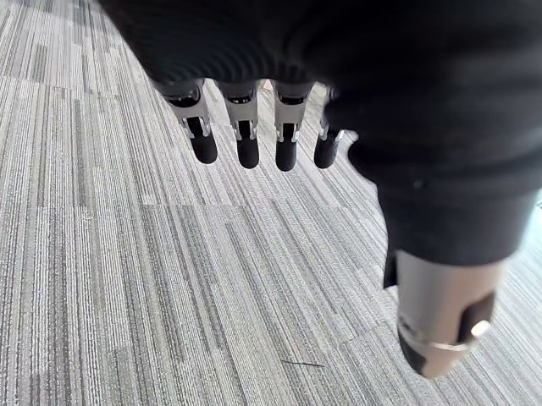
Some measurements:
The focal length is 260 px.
As far as I can tell, pixel x=141, y=270 is 51.3 cm from the camera.
The z-distance from the camera to pixel x=421, y=390 is 68.0 cm.
The distance from the camera to pixel x=194, y=299 is 53.0 cm.
Seen from the camera, pixel x=335, y=203 lies at a depth of 113.9 cm.
